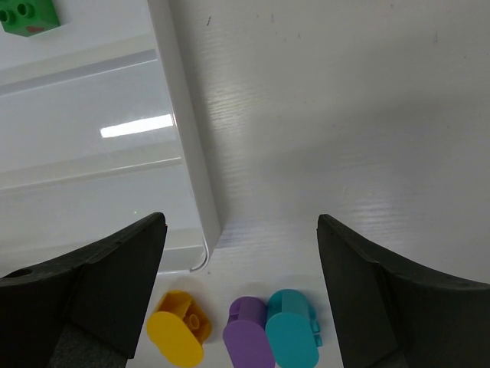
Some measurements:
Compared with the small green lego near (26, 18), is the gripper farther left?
No
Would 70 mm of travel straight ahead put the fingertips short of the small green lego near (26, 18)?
Yes
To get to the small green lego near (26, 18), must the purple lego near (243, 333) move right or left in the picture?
left
